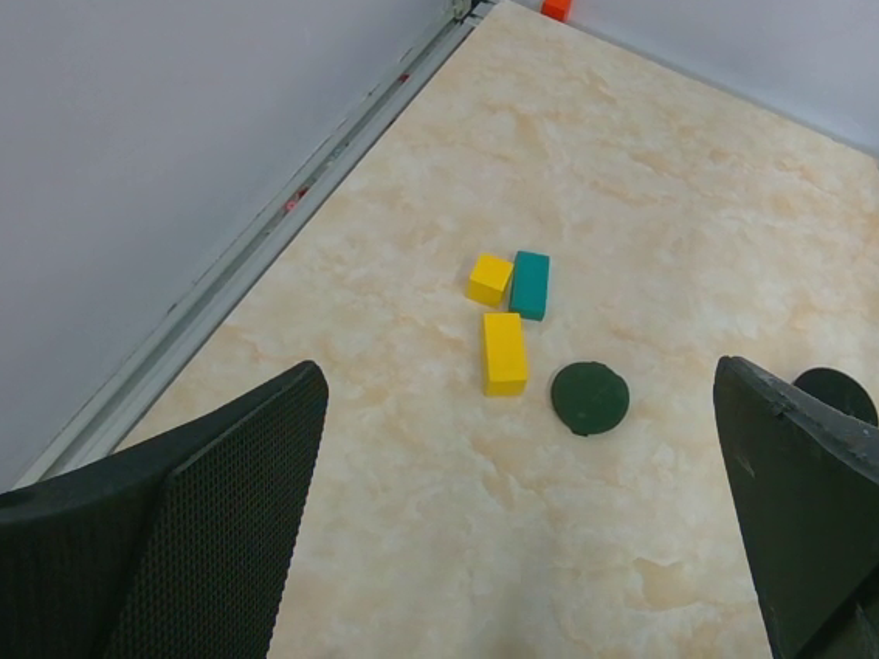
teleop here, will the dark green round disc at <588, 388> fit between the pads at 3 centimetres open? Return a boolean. false
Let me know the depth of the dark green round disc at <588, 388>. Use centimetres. 45.1
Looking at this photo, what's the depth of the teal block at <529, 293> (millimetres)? 478
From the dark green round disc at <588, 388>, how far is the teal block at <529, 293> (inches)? 3.1
